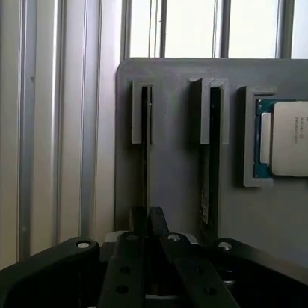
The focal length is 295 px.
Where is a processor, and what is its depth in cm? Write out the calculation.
Location: (302, 137)
Endpoints: (301, 176), (302, 100)
Size in the image = √((302 - 301)² + (176 - 100)²) = 76 px
Actual size ≈ 4.2 cm
Distance from the camera = focal length · actual size / size in the image = 295 · 4.2 / 76 = 16.3 cm
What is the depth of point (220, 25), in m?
0.185
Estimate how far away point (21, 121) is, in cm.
18.7
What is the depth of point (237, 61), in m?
0.176
